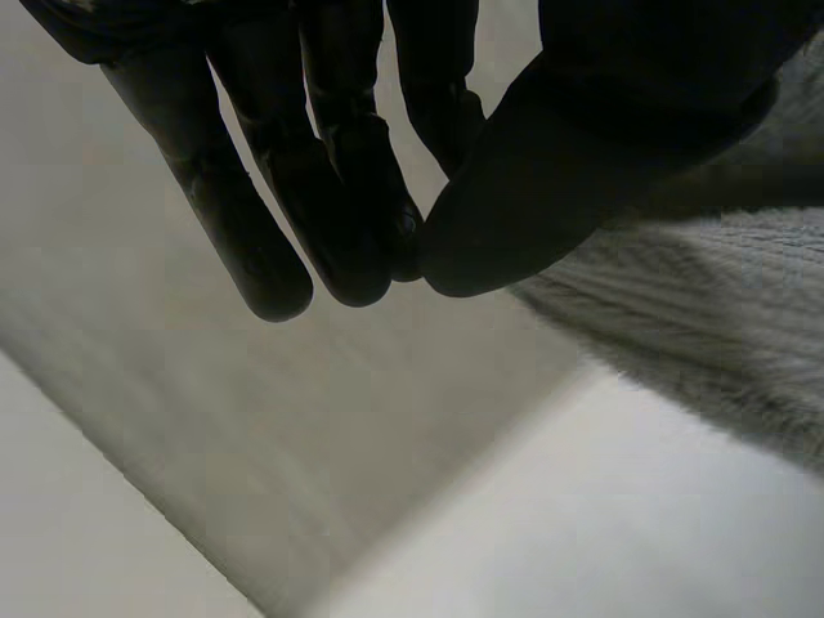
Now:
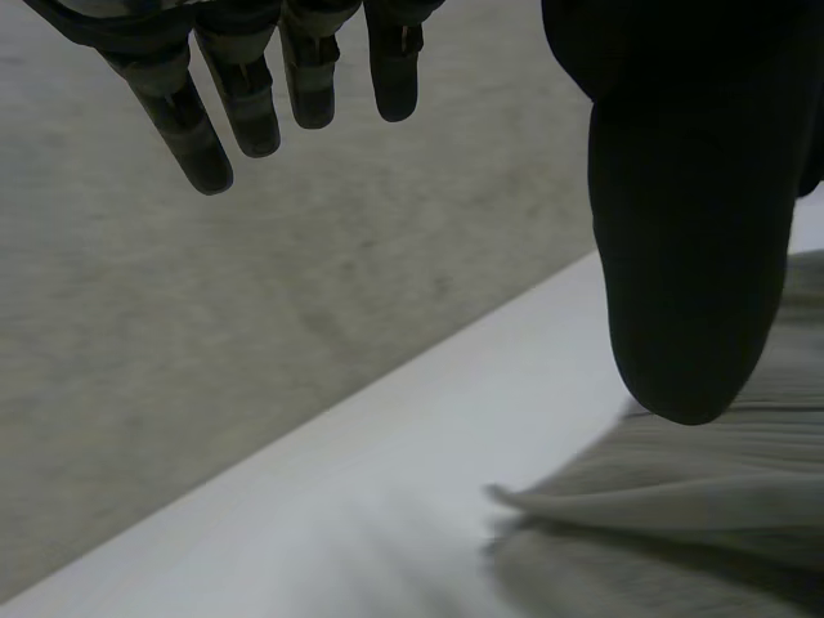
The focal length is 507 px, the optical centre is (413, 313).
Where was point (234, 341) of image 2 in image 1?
[467, 343]
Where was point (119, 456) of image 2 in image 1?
[390, 448]
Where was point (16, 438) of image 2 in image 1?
[317, 439]
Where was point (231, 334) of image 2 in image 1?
[463, 337]
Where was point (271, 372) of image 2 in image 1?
[500, 366]
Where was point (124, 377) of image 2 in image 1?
[385, 384]
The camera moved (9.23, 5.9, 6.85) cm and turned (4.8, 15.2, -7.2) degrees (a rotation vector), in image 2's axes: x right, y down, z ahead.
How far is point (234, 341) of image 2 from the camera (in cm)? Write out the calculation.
Match in image 1: (467, 343)
Lens distortion: small
With the camera's turn undone = (467, 343) rotated by (-4.8, -15.2, 7.2) degrees = (325, 385)
Parallax in x = 325 - 234 = 91 px
Pixels from centre = 325 - 413 = -88 px
Depth = (focal length · move right - pixels from centre · move ahead) / parallax = (507 · 9.23 - (-88) · 6.85) / 91 = (4679.61 - (-602.8)) / 91 = 5282.41 / 91 = 58.0 cm
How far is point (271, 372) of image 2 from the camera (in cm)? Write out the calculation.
Match in image 1: (500, 366)
Lens distortion: small
With the camera's turn undone = (500, 366) rotated by (-4.8, -15.2, 7.2) degrees = (355, 411)
Parallax in x = 355 - 271 = 84 px
Pixels from centre = 355 - 413 = -58 px
Depth = (focal length · move right - pixels from centre · move ahead) / parallax = (507 · 9.23 - (-58) · 6.85) / 84 = (4679.61 - (-397.3)) / 84 = 5076.91 / 84 = 60.4 cm
